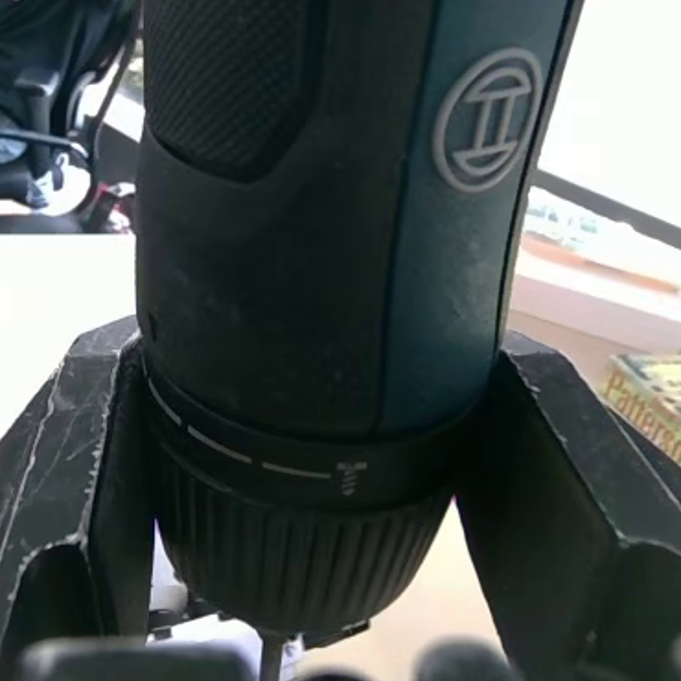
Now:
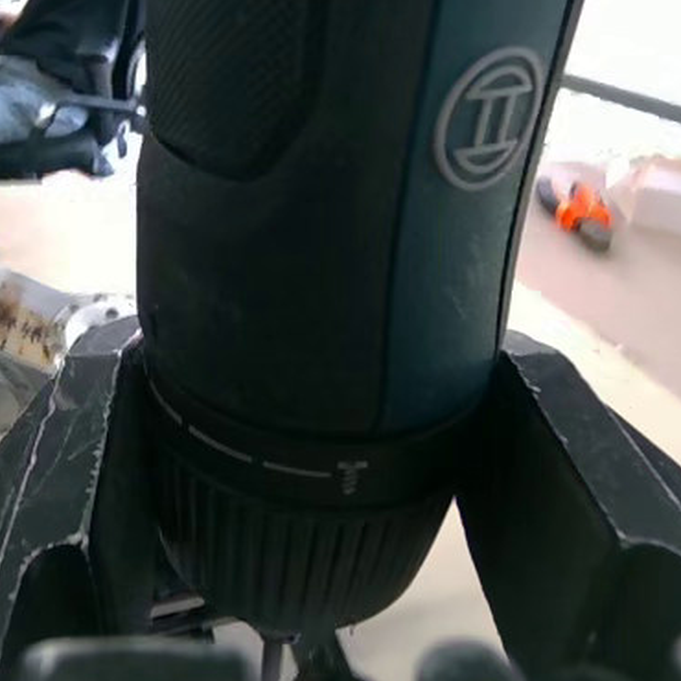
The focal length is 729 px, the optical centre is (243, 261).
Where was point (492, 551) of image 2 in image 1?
on the gripper
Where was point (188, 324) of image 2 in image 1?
on the gripper
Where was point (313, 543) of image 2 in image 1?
on the gripper
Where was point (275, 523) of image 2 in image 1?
on the gripper
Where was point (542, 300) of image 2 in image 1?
hidden
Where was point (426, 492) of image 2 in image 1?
on the gripper
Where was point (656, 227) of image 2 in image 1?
[523, 310]
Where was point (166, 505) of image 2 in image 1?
on the gripper
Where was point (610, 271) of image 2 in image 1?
hidden
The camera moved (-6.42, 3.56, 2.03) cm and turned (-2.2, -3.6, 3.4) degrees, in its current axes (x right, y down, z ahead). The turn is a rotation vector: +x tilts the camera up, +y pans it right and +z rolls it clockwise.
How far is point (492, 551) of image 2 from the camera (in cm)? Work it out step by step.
Match in image 1: it moves with the camera, so can't triangulate
Depth ≈ 7.7 cm
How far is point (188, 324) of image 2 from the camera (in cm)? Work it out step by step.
Match in image 1: it moves with the camera, so can't triangulate
Depth ≈ 6.8 cm
